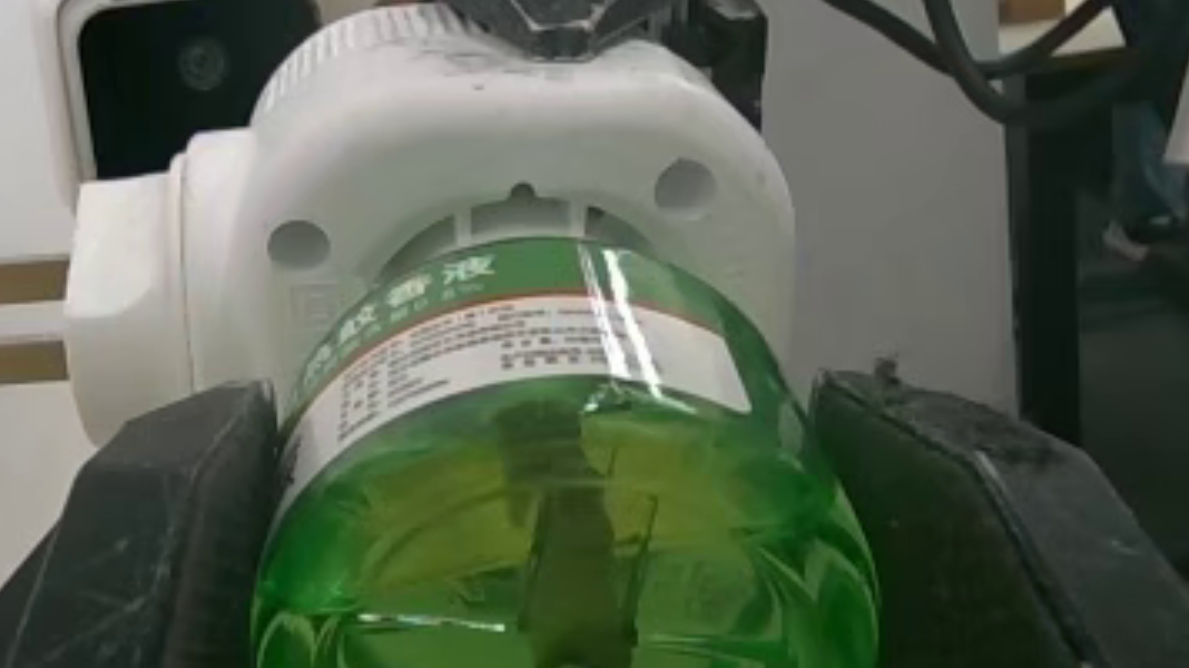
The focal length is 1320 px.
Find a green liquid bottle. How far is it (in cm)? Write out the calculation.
Position in the image: (566, 606)
Opposite edges: (265, 561), (870, 561)
Span in pixels = 870 - 265 = 605 px
Physical span ≈ 3.8 cm
Depth = focal length * physical span / span in pixels = 1320 * 3.8 / 605 = 8.3 cm
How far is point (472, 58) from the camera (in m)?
0.122
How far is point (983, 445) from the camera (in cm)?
7.7
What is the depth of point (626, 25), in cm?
13.0
